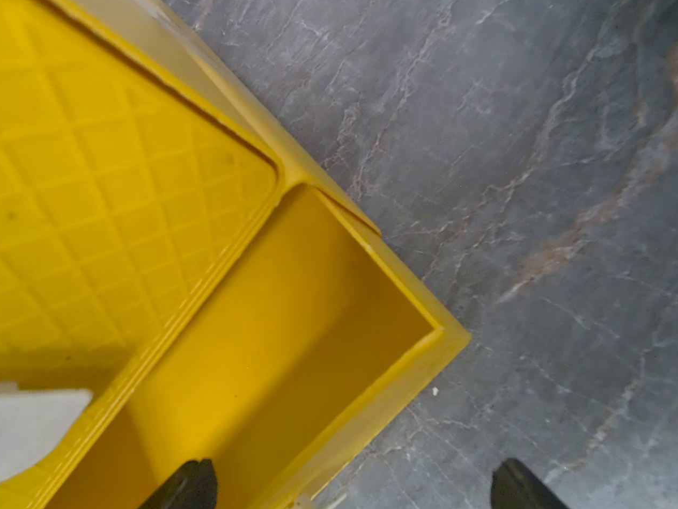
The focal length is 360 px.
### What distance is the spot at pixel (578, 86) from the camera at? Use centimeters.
Looks like 14.4 centimeters.

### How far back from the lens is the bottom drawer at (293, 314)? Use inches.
Close to 7.2 inches.

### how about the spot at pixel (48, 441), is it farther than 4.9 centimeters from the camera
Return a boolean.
true

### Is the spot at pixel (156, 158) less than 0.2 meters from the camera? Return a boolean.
true

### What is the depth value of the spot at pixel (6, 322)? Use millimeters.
Estimated at 79 millimeters.

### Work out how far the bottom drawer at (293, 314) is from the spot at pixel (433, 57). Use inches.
My estimate is 5.4 inches.

